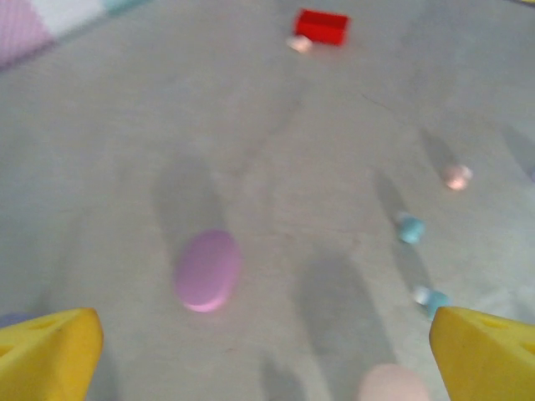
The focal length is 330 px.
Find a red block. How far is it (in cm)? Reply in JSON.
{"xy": [322, 27], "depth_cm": 39.5}
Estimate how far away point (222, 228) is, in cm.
27.8
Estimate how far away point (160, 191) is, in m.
0.302
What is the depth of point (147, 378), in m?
0.219
